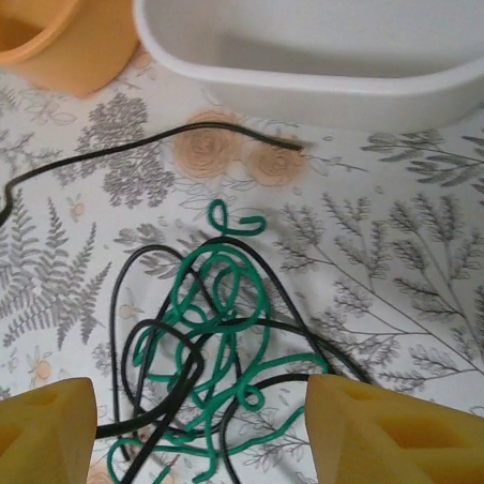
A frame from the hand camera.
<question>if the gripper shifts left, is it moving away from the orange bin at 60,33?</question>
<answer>no</answer>
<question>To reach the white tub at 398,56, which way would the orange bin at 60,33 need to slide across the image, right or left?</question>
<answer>right</answer>
